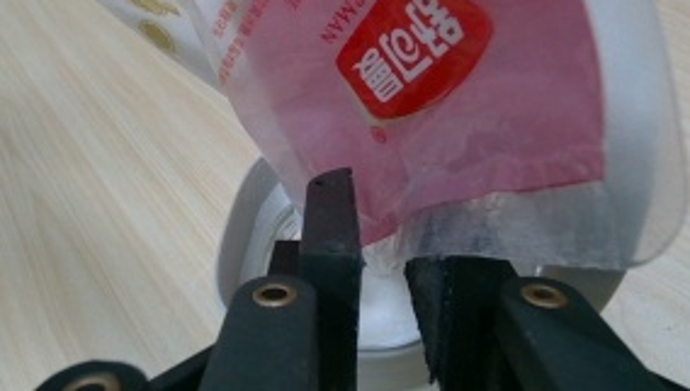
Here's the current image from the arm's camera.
Prompt: Could you estimate how far the surface at 470,372 is from the camera?
A. 5 inches
B. 6 inches
C. 3 inches
Response: C. 3 inches

Prompt: Seen from the camera, which is farther off, the surface at 93,222 or the surface at 472,8?
A. the surface at 472,8
B. the surface at 93,222
Response: B. the surface at 93,222

Prompt: What distance separates the surface at 445,98 from the camera?
A. 7 inches
B. 3 inches
Response: B. 3 inches

Prompt: please estimate depth for the surface at 224,180
A. 43 inches
B. 80 inches
C. 12 inches
D. 23 inches
Response: C. 12 inches

